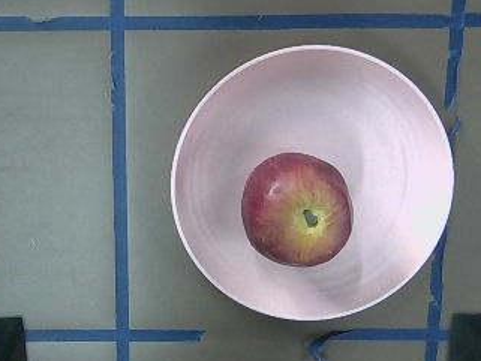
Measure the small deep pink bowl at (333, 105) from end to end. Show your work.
Real size ~ 19.5 cm
Edges: (171, 182), (453, 182)
Apparent size = 453 - 171 = 282 px
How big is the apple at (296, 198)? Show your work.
Real size ~ 7.3 cm
Edges: (296, 153), (296, 265)
Apparent size = 265 - 153 = 112 px
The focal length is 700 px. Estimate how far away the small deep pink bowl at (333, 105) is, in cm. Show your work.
Depth = focal length * real size / apparent size = 700 * 19.5 / 282 = 48.4 cm
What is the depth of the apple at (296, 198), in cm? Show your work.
Depth = focal length * real size / apparent size = 700 * 7.3 / 112 = 45.6 cm
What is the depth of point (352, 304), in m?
0.505
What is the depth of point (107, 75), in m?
0.497
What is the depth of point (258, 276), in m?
0.512
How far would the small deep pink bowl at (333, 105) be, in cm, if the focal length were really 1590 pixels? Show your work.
Depth = focal length * real size / apparent size = 1590 * 19.5 / 282 = 109.9 cm
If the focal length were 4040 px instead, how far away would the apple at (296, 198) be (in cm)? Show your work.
Depth = focal length * real size / apparent size = 4040 * 7.3 / 112 = 263.3 cm
